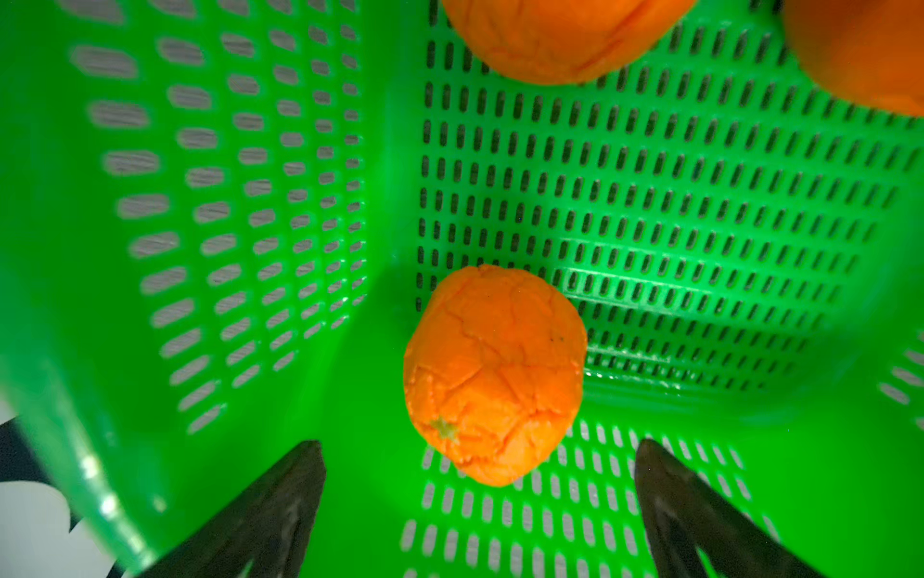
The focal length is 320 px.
Operator: What movement along the gripper's own three axes takes its tips to the green basket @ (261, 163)?
Robot: 52 millimeters to the left, then 76 millimeters up, then 21 millimeters forward
Operator: Please report the left/right offset of the orange @ (495, 354) from the gripper.
Robot: 7 millimeters to the right
Operator: How much should the hand move up or down, in its own frame, to line up with the orange @ (495, 354)?
Robot: 31 millimeters up
Operator: How much further along its pointing direction must the tool tip go to reach the level of the orange @ (495, 354)?
Robot: 8 millimeters
